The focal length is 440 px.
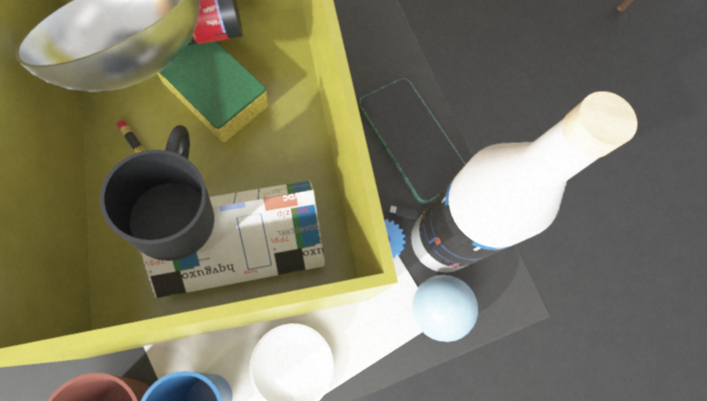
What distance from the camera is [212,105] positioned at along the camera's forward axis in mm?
488

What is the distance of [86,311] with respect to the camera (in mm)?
445

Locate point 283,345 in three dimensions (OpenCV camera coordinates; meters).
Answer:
(-0.073, 0.152, 0.458)

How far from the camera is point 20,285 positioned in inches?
13.72

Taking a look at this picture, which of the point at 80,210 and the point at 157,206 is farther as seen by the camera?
the point at 80,210

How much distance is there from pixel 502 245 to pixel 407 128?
0.232 meters

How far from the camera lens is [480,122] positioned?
57.00 inches

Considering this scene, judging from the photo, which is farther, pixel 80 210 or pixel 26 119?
pixel 80 210

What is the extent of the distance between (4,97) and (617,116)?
0.459 meters

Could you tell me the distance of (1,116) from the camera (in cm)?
36.2

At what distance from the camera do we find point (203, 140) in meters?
0.518

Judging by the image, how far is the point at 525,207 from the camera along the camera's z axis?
0.298m

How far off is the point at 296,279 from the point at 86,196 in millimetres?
254

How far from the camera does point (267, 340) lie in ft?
1.478

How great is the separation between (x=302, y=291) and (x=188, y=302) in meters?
0.209

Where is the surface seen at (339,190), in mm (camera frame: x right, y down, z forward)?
(-16, -12, 514)

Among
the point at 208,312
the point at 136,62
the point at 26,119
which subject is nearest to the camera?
the point at 208,312
